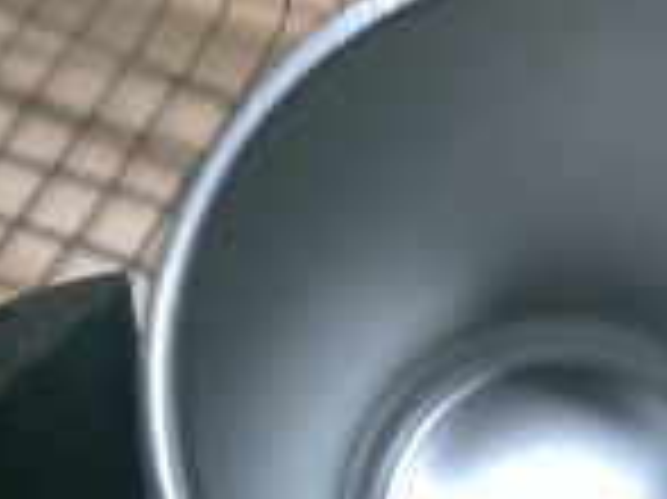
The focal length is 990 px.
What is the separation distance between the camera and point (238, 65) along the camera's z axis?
21.8cm

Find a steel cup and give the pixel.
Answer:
[651, 224]

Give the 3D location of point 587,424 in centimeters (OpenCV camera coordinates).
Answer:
(3.1, 2.2, 11.8)

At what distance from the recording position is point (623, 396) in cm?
11.8

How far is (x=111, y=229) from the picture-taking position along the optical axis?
20.5cm

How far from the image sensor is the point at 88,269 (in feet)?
0.661

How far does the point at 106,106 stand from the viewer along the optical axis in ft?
0.715

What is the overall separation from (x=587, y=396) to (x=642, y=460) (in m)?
0.010

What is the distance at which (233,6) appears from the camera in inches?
8.91

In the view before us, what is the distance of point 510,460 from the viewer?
0.117 m

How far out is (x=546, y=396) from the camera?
120 mm

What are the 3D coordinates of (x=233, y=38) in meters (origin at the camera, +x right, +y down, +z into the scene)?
(-0.020, -0.046, 0.222)
